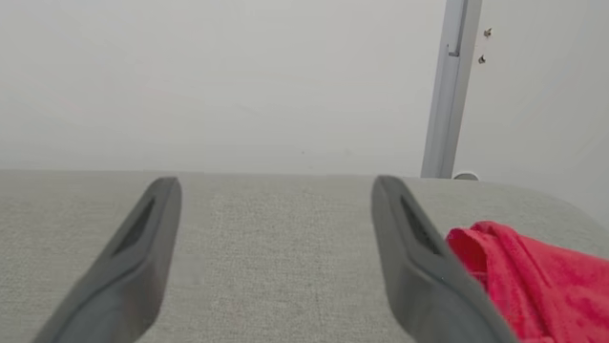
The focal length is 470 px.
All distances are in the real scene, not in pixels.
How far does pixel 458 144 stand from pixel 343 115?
0.191 meters

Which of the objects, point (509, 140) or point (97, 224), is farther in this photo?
point (509, 140)

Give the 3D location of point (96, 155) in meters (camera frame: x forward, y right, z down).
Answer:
(0.657, -0.298, -0.022)

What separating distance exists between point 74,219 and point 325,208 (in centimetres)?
22.1

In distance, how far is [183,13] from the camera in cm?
58.2

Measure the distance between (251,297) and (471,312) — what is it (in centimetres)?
27.4

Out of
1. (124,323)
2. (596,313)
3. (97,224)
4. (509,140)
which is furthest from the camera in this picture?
(509,140)

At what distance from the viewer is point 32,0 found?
0.551m

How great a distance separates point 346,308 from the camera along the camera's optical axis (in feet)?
1.099

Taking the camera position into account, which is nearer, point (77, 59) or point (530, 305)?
point (530, 305)

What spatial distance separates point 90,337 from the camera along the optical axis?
0.068 metres

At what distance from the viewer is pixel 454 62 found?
2.189 ft

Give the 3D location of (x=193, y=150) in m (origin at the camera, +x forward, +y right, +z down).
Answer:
(0.670, -0.160, -0.030)

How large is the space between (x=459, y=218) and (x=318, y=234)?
13.9 centimetres

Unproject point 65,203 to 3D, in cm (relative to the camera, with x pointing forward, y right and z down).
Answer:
(42.2, -21.9, 2.9)

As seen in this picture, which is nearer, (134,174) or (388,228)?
(388,228)

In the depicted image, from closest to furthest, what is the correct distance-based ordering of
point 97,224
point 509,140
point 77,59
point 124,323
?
point 124,323
point 97,224
point 77,59
point 509,140

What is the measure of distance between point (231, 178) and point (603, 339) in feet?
1.064

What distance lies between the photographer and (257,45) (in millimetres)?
611

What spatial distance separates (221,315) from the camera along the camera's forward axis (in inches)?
12.59

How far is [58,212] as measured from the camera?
40.7 cm

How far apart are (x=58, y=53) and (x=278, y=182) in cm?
35.7

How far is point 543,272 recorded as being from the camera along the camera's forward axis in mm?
316
